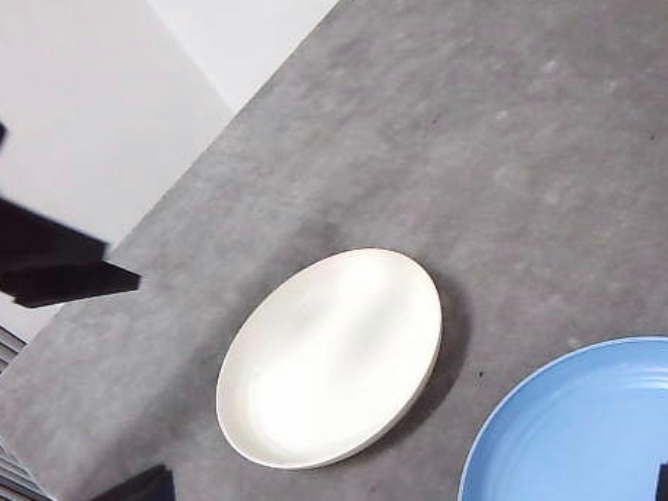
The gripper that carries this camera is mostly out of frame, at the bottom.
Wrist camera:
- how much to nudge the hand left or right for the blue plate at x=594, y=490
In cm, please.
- Right 10.1 cm.
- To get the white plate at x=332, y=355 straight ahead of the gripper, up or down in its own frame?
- Down.
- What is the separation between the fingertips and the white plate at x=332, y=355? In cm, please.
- About 41.0 cm.
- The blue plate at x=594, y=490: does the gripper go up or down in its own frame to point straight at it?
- Down.
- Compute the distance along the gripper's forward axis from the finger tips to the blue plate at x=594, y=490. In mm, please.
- About 212 mm.
